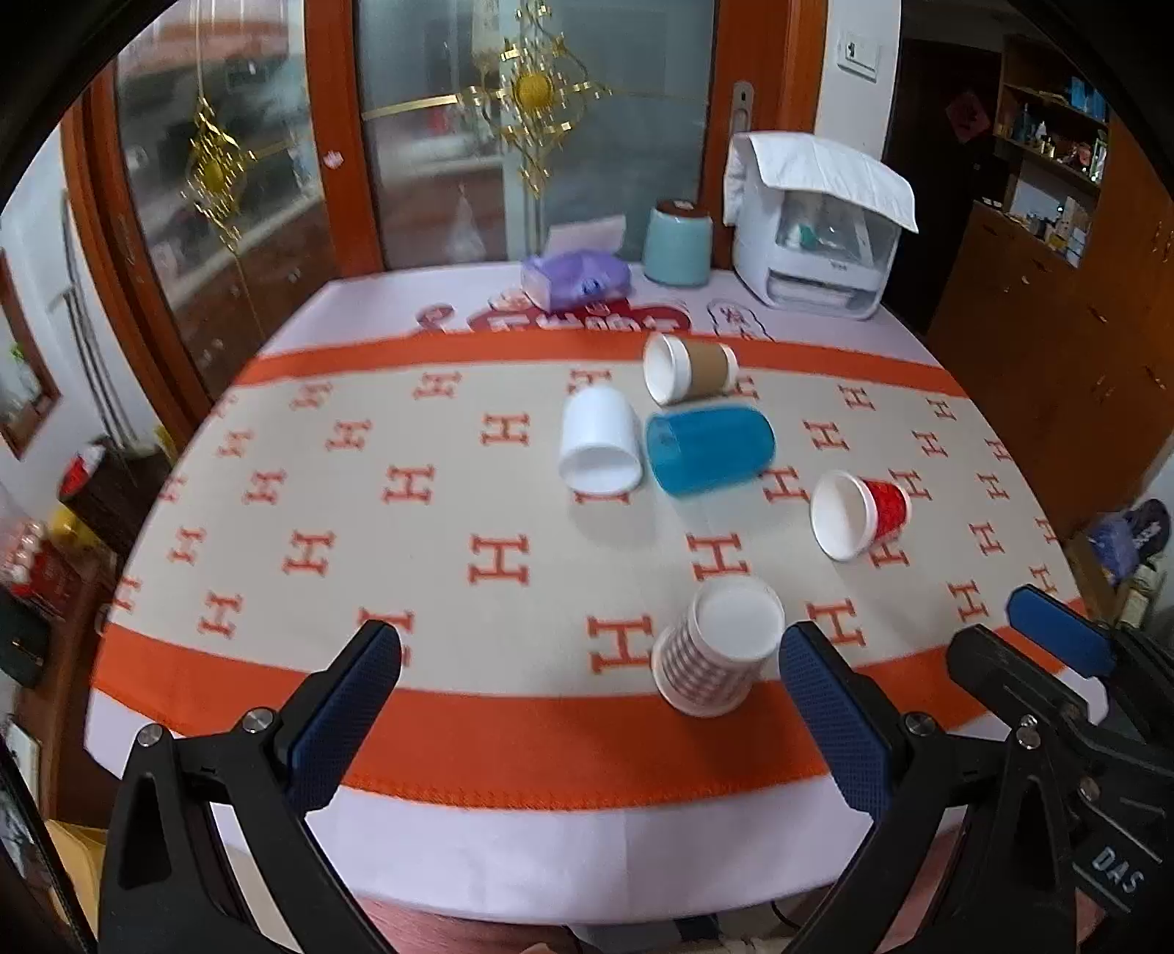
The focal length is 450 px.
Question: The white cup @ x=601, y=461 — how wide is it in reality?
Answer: Around 61 millimeters across.

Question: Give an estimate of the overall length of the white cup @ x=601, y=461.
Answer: Maybe 96 millimeters.

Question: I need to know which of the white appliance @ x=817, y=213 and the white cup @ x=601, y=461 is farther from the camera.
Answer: That's the white appliance.

